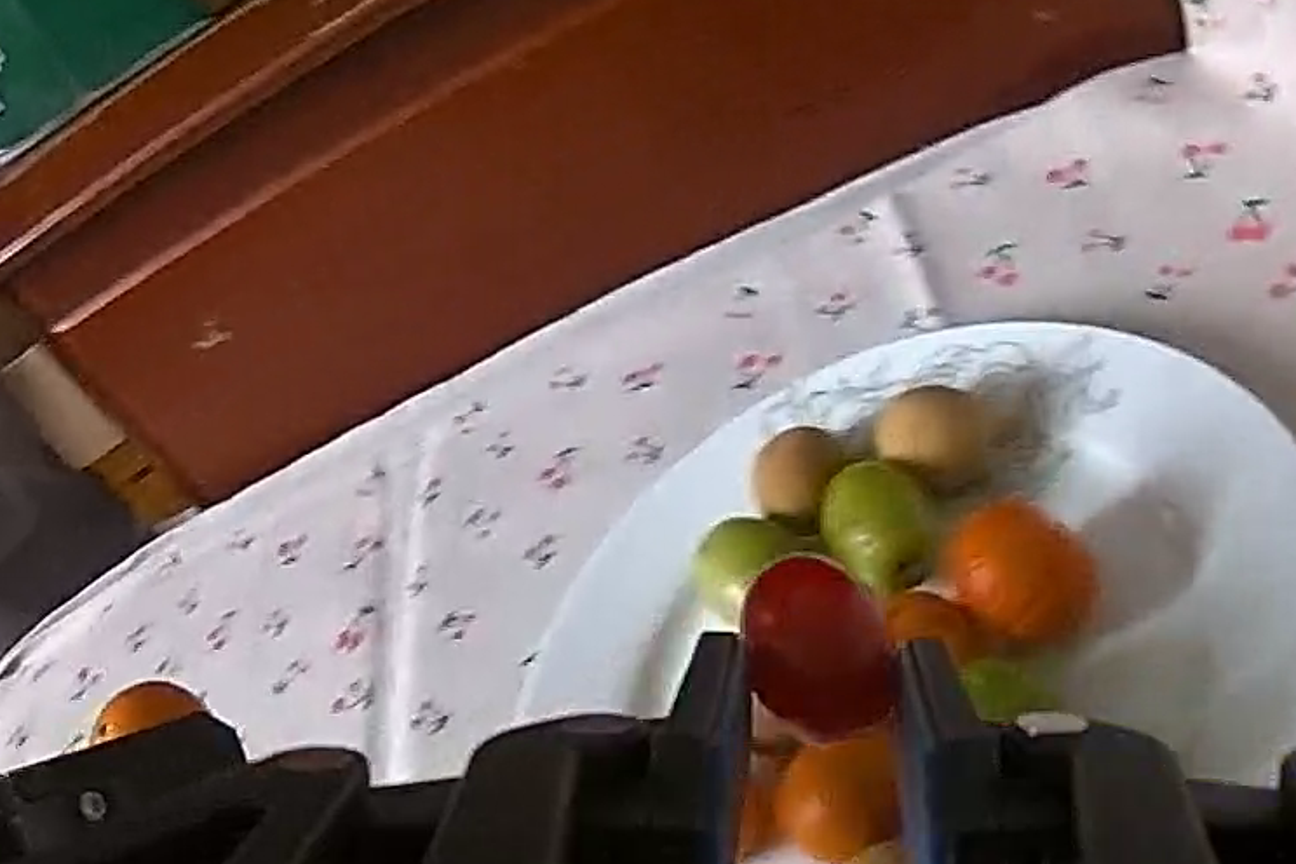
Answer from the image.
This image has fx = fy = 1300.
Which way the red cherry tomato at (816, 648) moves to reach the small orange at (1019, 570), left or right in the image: right.
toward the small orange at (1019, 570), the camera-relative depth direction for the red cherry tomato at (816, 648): farther
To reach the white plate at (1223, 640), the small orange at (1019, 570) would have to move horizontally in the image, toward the right.
